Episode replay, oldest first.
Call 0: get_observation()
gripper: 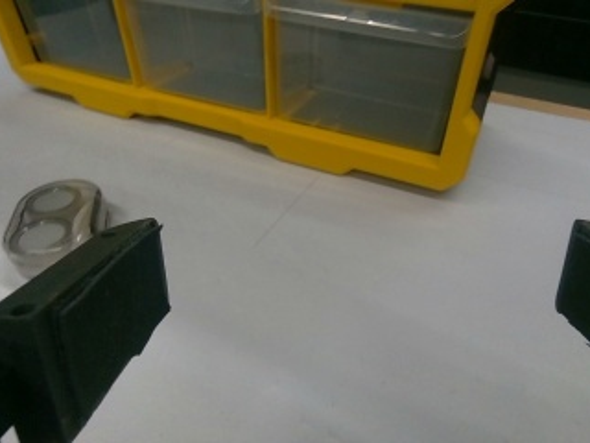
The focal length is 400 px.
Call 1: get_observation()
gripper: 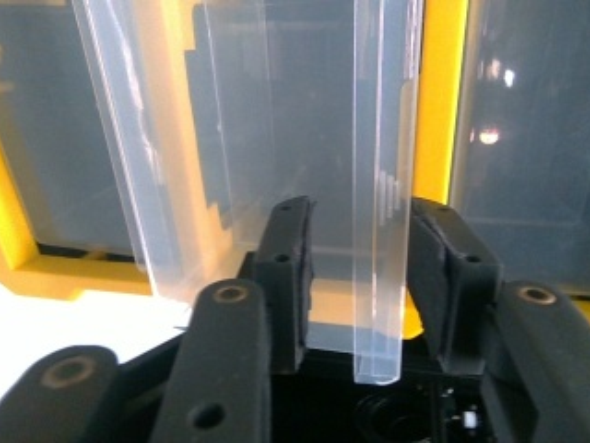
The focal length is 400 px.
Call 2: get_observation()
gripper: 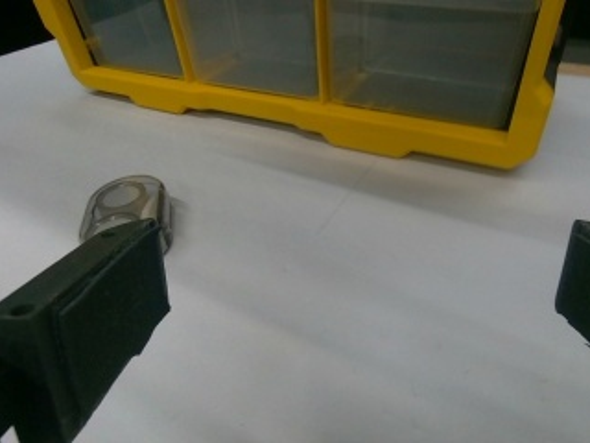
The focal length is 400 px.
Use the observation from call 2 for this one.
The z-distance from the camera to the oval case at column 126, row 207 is 215 mm.
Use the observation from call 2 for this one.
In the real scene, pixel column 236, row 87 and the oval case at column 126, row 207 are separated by 139 mm, point to point.
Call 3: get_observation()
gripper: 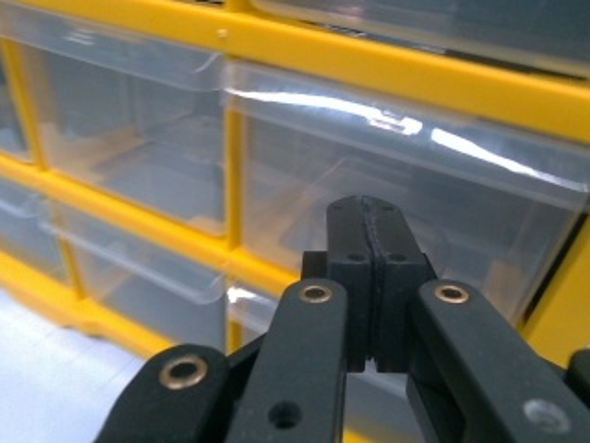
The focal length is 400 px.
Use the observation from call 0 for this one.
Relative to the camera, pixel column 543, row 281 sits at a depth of 193 mm.
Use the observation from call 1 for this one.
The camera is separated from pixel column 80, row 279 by 190 mm.
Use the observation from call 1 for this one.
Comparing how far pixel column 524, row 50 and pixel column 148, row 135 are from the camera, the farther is pixel column 148, row 135.
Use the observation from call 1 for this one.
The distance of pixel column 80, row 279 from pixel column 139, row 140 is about 85 mm.
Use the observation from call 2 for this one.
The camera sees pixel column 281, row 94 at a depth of 290 mm.
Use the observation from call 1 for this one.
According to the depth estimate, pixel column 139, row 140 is 142 mm from the camera.
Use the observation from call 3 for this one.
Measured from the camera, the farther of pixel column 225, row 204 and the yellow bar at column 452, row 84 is pixel column 225, row 204.
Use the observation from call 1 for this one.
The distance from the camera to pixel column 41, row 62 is 161 mm.
